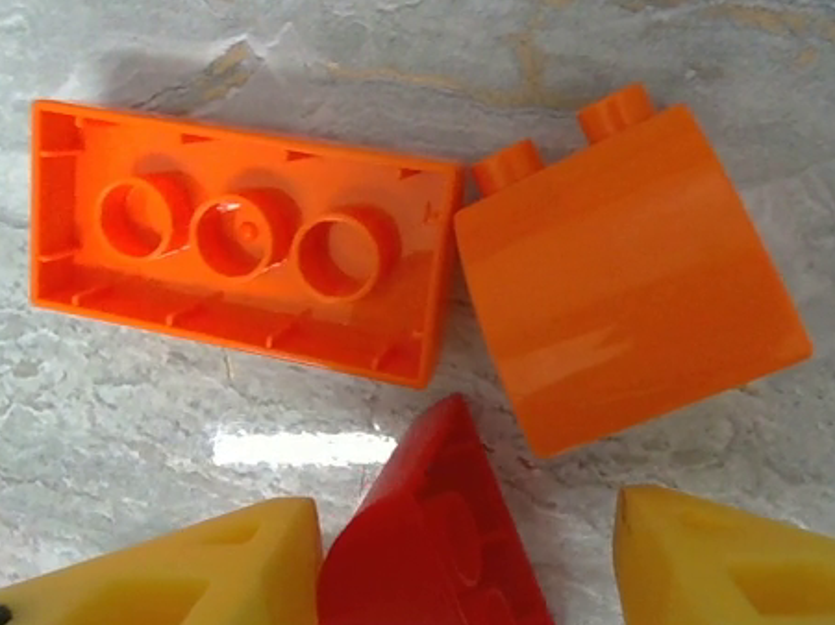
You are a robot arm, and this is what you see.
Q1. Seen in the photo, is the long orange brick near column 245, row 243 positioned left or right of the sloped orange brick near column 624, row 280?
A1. left

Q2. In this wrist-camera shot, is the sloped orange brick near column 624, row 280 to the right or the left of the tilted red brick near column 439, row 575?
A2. right

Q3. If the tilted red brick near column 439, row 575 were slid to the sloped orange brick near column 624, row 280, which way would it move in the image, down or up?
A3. up

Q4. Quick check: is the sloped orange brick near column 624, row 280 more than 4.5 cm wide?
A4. no

